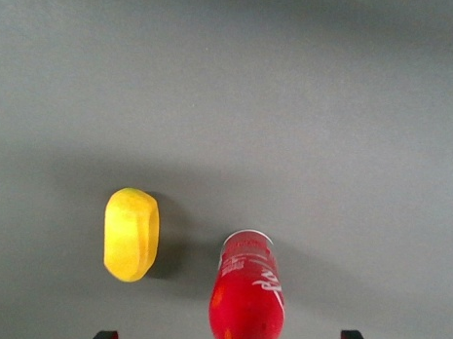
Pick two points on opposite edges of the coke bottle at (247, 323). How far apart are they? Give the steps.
Real span ≈ 4.4 cm
Edge pixels: (209, 323), (283, 323)
Apparent span = 283 - 209 = 74 px
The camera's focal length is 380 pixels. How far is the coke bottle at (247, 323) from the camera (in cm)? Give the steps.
Depth = focal length · real span / apparent span = 380 · 4.4 / 74 = 22.6 cm
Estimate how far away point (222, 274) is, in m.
0.266
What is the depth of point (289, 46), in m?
0.305
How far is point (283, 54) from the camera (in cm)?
30.6
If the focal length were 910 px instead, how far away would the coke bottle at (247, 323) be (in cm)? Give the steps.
Depth = focal length · real span / apparent span = 910 · 4.4 / 74 = 54.1 cm
